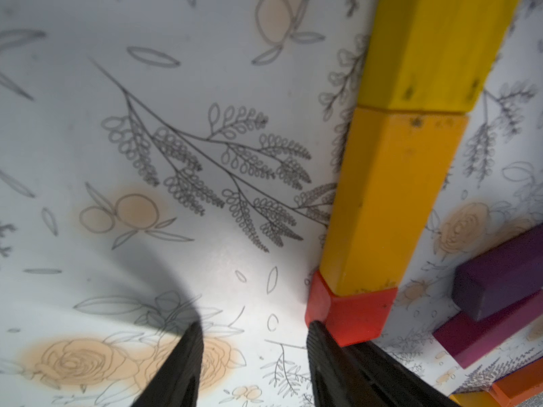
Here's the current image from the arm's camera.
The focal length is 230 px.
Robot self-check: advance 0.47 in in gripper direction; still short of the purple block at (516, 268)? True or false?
True
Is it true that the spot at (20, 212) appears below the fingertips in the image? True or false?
False
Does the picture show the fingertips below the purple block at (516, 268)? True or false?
True
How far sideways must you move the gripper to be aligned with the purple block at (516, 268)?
Right by 0.128 m
